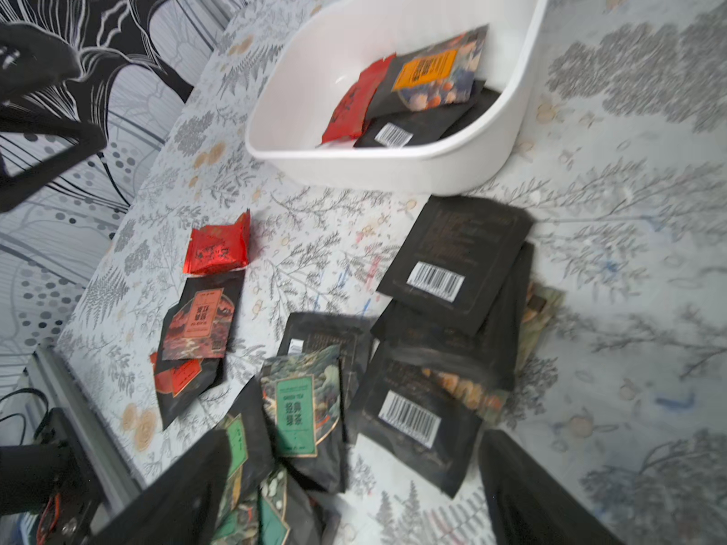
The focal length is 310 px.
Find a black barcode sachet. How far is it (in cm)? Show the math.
Location: (414, 414)
Edge pixels: (383, 402), (436, 434)
Size in pixels = sqrt((436 - 383)^2 + (434 - 402)^2) = 62 px
Physical size: about 3.5 cm
Distance from the camera = focal length * physical size / size in pixels = 310 * 3.5 / 62 = 17.5 cm
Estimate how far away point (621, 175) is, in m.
0.18
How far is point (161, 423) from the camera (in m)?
0.32
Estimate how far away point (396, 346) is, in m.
0.20
